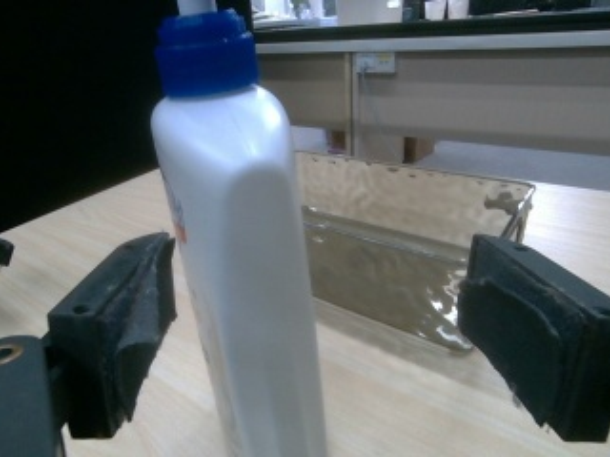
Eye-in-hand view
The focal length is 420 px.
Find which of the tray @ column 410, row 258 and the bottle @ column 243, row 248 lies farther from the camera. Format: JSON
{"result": "tray"}
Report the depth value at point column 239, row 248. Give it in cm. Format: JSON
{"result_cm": 13.6}
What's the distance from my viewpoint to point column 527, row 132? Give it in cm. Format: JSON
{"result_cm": 155.7}
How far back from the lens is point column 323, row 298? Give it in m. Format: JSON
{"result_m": 0.361}
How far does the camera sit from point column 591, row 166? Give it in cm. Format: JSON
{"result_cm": 218.6}
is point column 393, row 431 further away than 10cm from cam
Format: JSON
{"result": true}
